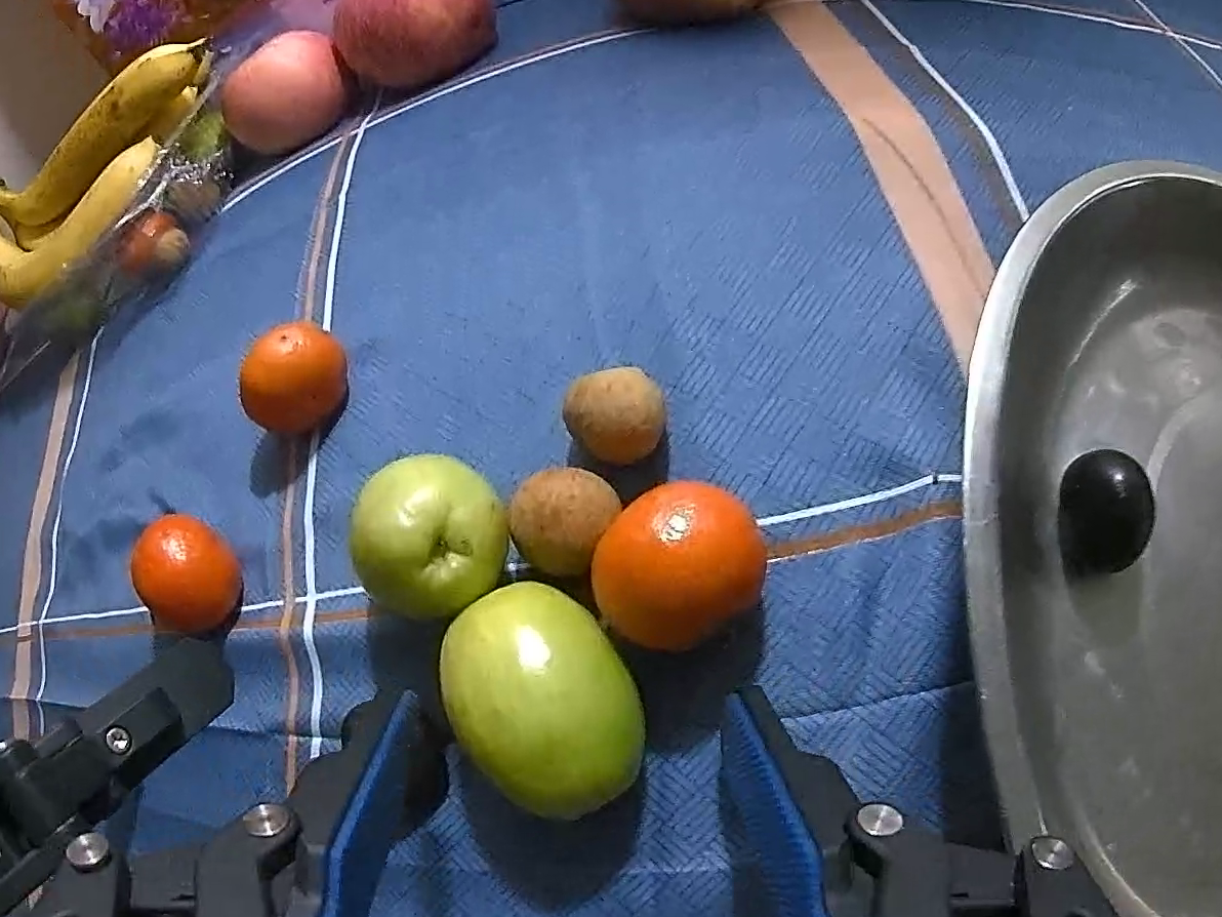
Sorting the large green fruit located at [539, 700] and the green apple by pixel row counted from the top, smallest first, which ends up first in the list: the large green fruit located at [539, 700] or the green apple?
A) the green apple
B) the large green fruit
A

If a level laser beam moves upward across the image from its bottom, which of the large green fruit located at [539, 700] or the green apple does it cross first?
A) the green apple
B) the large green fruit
B

